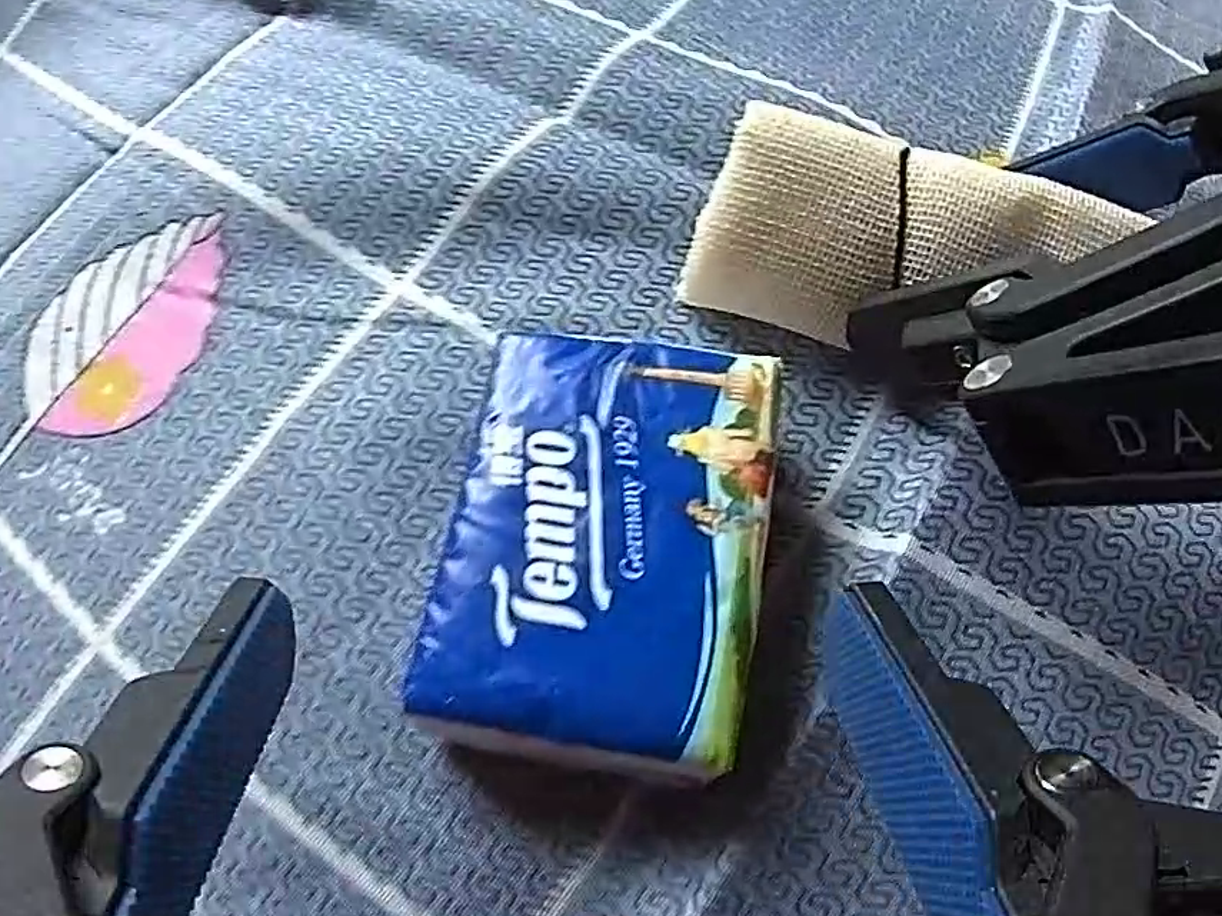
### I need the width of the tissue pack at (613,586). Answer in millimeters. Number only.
51

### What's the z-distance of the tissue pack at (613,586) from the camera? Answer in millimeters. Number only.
133

